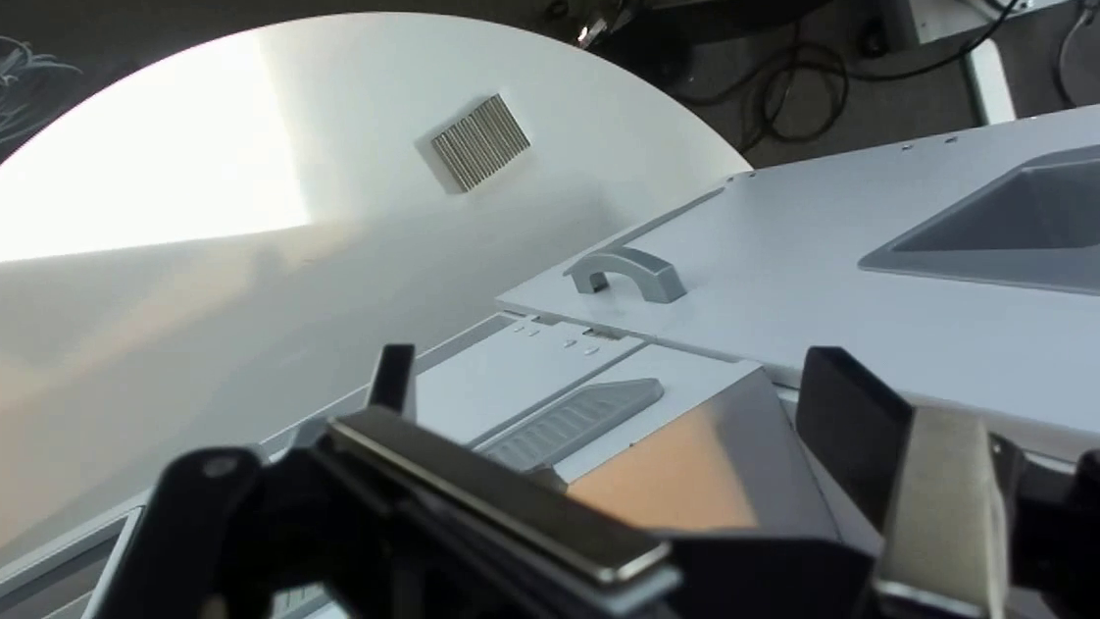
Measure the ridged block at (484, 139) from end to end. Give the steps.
True size ≈ 8.3 cm
Edge pixels: (446, 168), (515, 118)
Size in the image = sqrt((515 - 446)^2 + (168 - 118)^2) = 85 px
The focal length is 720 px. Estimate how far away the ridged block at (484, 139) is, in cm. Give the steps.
Distance = focal length * true size / size in the image = 720 * 8.3 / 85 = 70.3 cm
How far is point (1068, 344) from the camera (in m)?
0.18
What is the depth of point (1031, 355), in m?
0.18
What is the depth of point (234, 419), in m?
0.64
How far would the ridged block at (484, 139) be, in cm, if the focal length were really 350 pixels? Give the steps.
Distance = focal length * true size / size in the image = 350 * 8.3 / 85 = 34.2 cm
